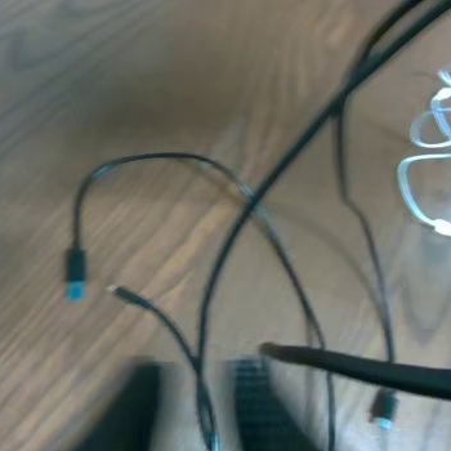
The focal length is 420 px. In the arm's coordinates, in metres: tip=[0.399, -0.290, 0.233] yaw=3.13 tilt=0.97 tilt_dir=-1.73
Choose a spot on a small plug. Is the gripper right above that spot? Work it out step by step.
Small plug: pixel (75, 255)
Where the gripper would land: (122, 430)
Gap right in the image ≈ -0.051 m
Gap up in the image ≈ 0.128 m
Image right, in the arm's axes = (cos(yaw), sin(yaw)) = (cos(3.13), sin(3.13)) = (-1.000, 0.012)
Image up, in the arm's axes = (-sin(yaw), cos(yaw)) = (-0.012, -1.000)
Move = gap right × image right + gap up × image up = -0.051 × (-1.000, 0.012) + 0.128 × (-0.012, -1.000) = (0.049, -0.129) m
Goal = tip + move = (0.399, -0.290) + (0.049, -0.129) = (0.448, -0.419) m
Distance to move = √(0.049² + (-0.129)²) = 0.138 m
Lined up (within 0.02 m)? 0.138 ≥ 0.02, so no
